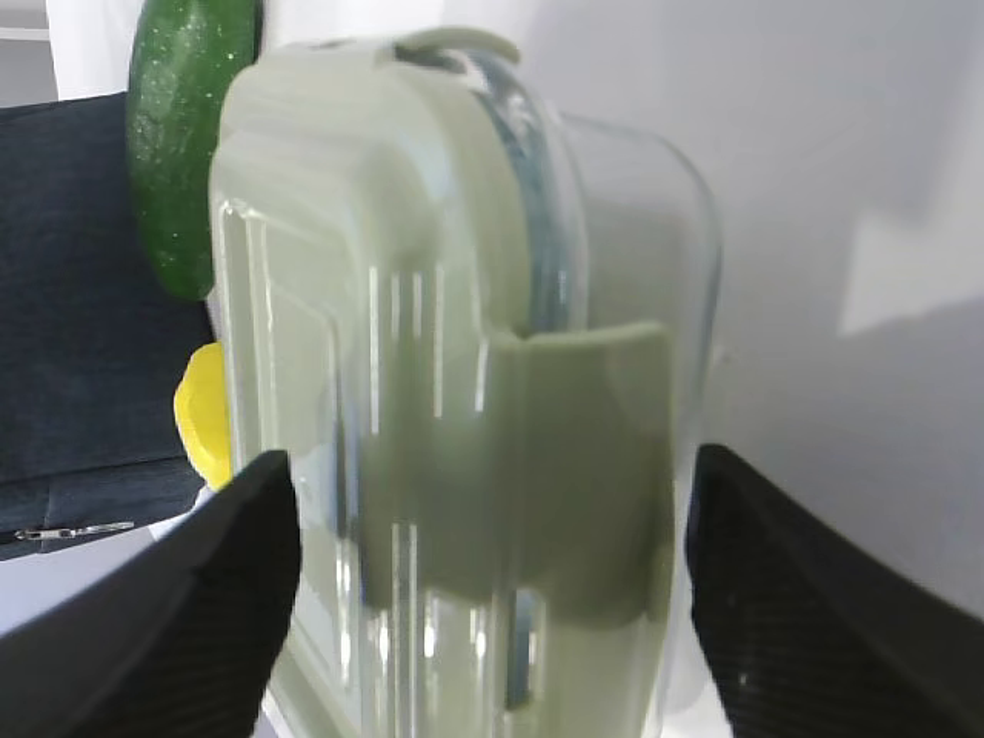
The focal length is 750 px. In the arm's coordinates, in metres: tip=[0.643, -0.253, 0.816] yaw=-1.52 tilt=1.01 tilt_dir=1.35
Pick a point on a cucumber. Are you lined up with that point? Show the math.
Cucumber: at (192, 45)
Spot straight below the gripper: (487, 499)
Error right in the picture ≈ -0.201 m
Error up in the picture ≈ 0.099 m
Picture right, in the arm's axes = (cos(yaw), sin(yaw)) = (cos(-1.52), sin(-1.52)) = (0.051, -0.999)
Picture up, in the arm's axes = (-sin(yaw), cos(yaw)) = (0.999, 0.051)
Move = error right × picture right + error up × picture up = -0.201 × (0.051, -0.999) + 0.099 × (0.999, 0.051) = (0.089, 0.206) m
Goal = tip + move = (0.643, -0.253) + (0.089, 0.206) = (0.732, -0.047) m
Length of the move = √(0.089² + 0.206²) = 0.224 m
Lined up (within 0.02 m)? 0.224 ≥ 0.02, so no
